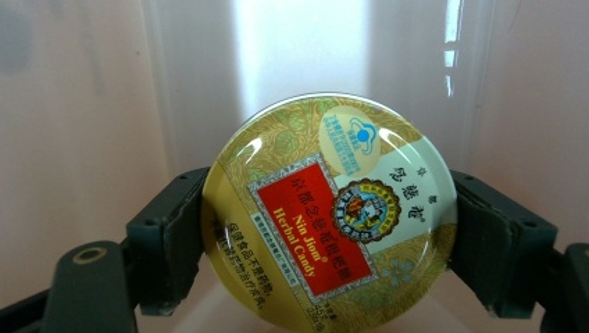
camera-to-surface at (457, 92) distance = 5 inches.
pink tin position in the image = Not found.
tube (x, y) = No tube in view.
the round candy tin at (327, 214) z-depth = 3 inches.
